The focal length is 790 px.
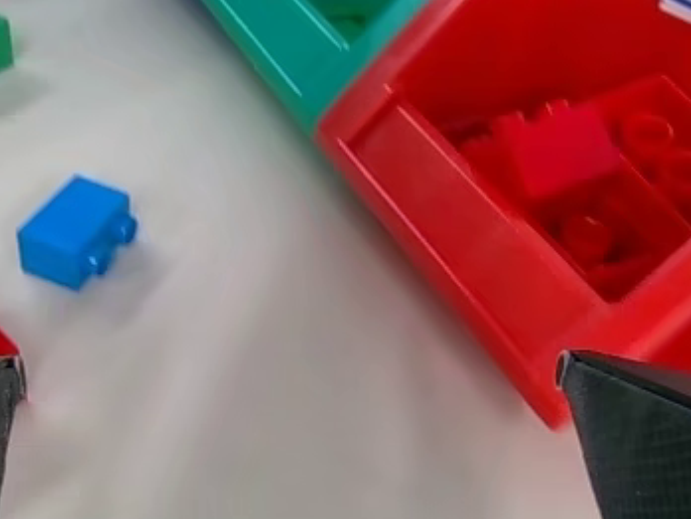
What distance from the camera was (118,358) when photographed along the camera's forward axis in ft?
0.683

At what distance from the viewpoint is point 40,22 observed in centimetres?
34.7

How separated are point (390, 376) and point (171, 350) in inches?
2.41

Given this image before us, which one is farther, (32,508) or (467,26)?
(467,26)

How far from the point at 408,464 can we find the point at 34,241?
0.393ft

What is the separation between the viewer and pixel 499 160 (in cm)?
22.5

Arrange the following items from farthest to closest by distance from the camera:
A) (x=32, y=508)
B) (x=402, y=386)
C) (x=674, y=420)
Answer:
1. (x=402, y=386)
2. (x=32, y=508)
3. (x=674, y=420)

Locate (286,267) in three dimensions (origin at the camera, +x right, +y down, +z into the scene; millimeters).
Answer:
(-19, 3, 249)

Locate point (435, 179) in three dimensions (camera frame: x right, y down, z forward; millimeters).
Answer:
(25, -22, 227)

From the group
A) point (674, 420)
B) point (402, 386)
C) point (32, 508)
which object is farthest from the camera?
point (402, 386)

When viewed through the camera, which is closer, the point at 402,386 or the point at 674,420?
the point at 674,420

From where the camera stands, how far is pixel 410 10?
0.245 m

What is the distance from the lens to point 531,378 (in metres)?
0.193

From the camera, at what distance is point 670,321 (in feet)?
0.560

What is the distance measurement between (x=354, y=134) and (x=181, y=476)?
0.378 ft

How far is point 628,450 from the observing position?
3.52 inches

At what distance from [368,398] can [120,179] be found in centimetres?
12.3

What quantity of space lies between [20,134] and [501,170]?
0.171 metres

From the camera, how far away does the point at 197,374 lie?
8.20 inches

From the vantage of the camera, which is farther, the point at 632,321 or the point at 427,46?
the point at 427,46

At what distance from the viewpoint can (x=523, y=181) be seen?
0.713ft

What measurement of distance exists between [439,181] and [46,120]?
0.155m

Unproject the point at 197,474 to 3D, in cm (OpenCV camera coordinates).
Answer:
(-3.6, 5.2, 18.3)
